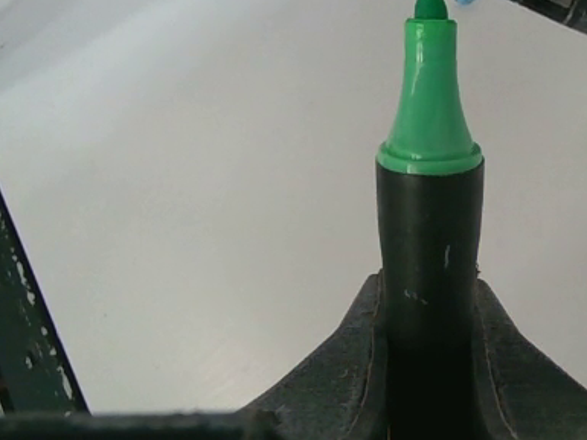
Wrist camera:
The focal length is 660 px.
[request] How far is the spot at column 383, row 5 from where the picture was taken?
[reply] ~18.1 inches
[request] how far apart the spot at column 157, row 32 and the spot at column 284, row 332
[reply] ~10.9 inches
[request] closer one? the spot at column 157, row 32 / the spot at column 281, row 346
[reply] The spot at column 281, row 346
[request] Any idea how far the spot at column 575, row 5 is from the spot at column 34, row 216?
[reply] ~16.7 inches
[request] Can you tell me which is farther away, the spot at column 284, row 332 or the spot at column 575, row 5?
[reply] The spot at column 284, row 332
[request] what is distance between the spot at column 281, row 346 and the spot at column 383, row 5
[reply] ~9.6 inches
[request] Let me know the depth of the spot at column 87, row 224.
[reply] ~20.0 inches
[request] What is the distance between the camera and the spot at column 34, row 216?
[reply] ~21.0 inches
